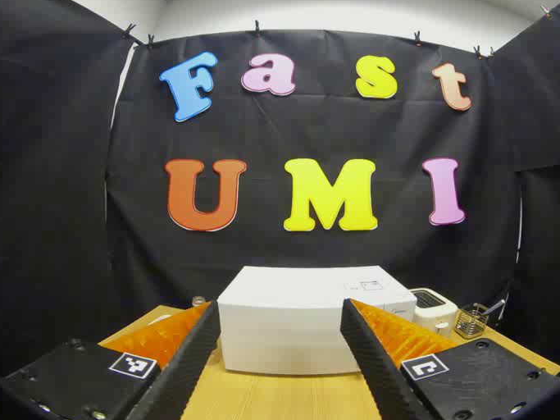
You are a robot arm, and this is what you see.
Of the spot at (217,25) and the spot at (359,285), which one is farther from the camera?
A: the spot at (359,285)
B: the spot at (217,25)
B
